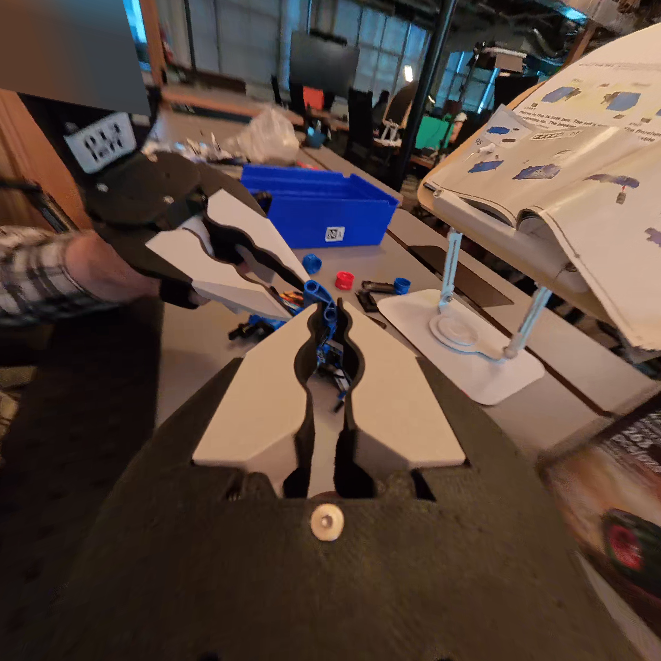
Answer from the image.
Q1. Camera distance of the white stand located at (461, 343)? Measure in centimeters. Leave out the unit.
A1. 40.5

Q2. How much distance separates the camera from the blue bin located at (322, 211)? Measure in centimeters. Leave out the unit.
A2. 52.4

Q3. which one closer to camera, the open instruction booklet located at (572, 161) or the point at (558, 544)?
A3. point at (558, 544)

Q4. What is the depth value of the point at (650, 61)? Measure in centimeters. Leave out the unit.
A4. 30.8

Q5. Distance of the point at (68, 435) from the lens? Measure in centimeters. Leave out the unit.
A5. 21.6

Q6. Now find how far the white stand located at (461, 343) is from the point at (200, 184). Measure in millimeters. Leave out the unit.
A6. 373

